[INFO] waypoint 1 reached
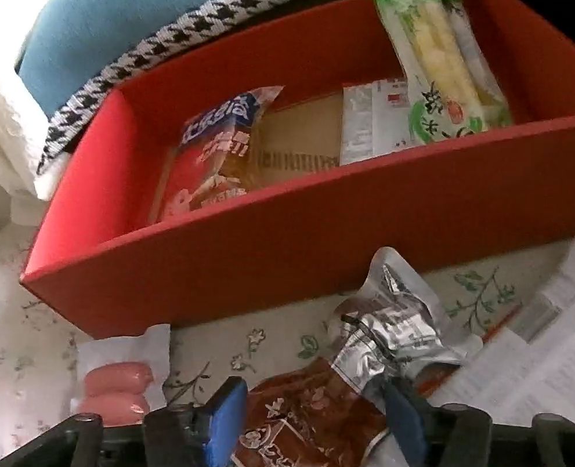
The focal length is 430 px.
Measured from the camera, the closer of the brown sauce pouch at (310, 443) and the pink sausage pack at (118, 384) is the brown sauce pouch.
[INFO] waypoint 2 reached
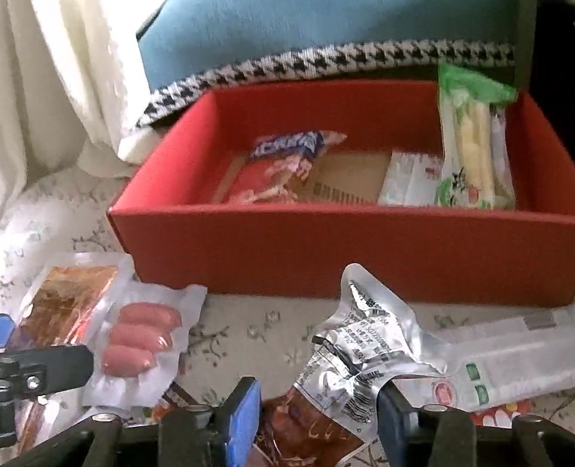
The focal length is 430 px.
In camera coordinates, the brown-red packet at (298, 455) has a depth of 12 centimetres.
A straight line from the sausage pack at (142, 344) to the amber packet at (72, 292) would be 7 centimetres long.
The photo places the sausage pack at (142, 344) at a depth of 25 centimetres.
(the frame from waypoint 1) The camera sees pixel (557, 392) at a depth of 12 centimetres.
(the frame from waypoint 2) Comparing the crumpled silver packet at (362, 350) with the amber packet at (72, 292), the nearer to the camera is the crumpled silver packet.
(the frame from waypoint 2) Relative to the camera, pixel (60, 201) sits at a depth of 41 centimetres.
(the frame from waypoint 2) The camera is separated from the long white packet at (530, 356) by 21 centimetres.
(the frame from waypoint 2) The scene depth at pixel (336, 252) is 24 centimetres.
